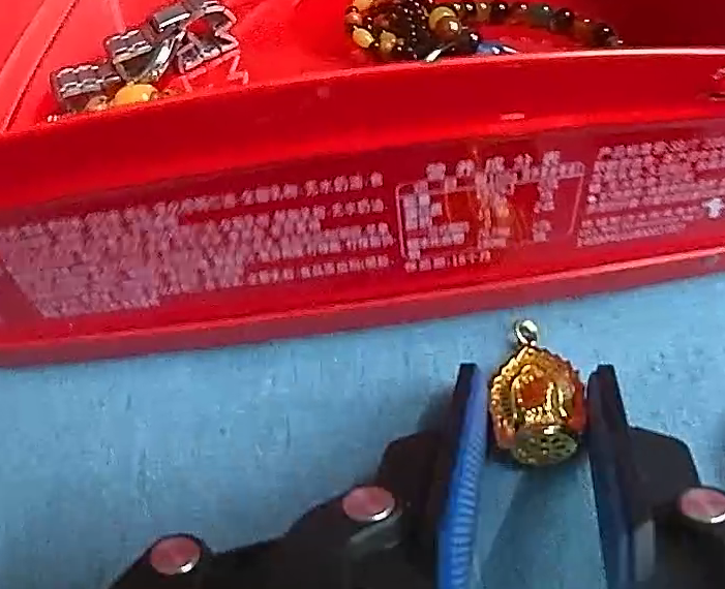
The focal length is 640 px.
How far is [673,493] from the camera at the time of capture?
0.08 meters

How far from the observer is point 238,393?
0.14m

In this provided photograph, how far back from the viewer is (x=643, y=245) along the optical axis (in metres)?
0.12

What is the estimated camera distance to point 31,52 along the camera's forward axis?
213 mm

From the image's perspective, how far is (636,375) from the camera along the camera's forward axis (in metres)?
0.13

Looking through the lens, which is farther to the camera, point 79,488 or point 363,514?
point 79,488

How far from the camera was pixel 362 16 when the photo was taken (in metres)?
0.19

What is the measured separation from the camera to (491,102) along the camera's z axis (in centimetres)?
9.1

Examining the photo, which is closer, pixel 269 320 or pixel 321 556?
pixel 321 556

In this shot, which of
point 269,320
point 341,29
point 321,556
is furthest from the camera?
point 341,29

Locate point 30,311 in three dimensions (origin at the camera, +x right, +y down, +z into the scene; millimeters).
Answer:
(-74, 5, 126)

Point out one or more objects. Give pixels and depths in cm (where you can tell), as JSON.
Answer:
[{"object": "brown bead bracelet", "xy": [472, 22]}, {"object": "gold pendant", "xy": [536, 409], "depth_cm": 11.7}, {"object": "silver watch band", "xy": [151, 58]}, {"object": "open red tin box", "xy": [348, 218], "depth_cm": 11.0}]

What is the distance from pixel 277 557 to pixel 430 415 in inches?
2.31

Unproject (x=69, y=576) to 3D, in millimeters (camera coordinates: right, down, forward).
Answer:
(-66, 59, 116)

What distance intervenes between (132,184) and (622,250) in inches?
3.80

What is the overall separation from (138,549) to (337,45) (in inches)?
6.45

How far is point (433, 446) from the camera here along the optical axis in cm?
9.9

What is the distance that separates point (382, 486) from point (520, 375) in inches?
1.77
